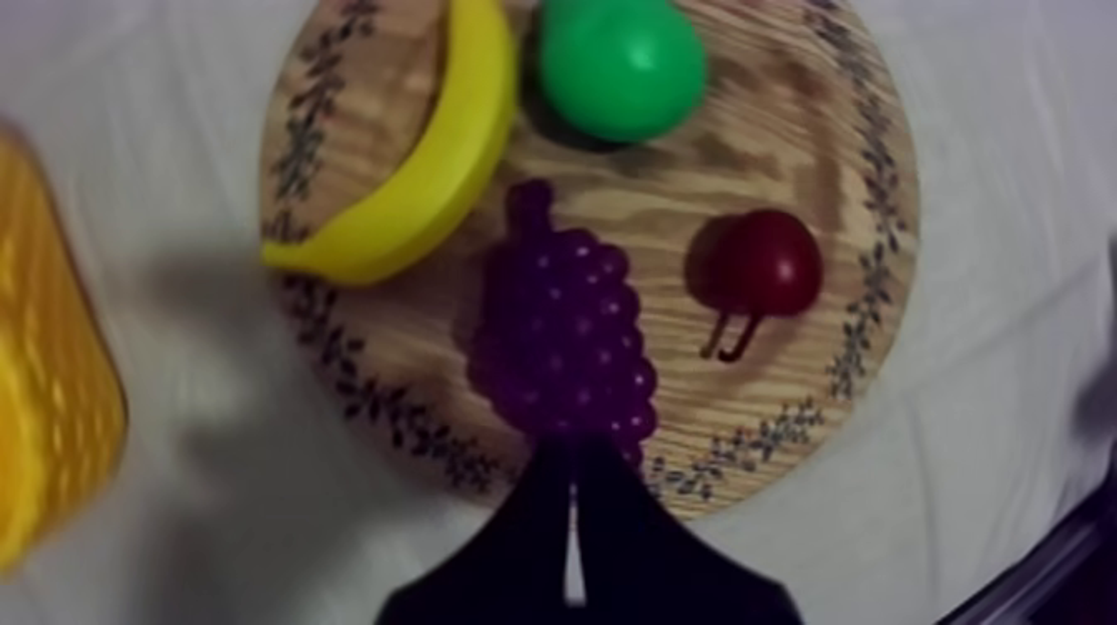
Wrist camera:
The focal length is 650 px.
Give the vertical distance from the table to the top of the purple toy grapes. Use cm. 5.4
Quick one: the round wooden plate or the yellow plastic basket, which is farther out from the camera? round wooden plate
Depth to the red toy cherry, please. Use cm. 25.7
